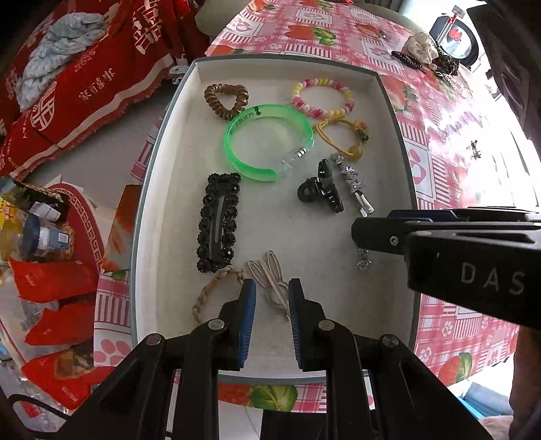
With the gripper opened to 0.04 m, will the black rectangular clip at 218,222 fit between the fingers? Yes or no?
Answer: Yes
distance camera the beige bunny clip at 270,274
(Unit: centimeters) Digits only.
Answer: 15.1
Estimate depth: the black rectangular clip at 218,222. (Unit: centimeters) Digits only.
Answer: 15.3
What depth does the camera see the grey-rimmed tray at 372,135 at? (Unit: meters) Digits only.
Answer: 0.176
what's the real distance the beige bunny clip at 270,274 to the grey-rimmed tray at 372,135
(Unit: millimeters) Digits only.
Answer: 163
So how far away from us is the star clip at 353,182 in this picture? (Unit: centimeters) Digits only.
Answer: 16.1
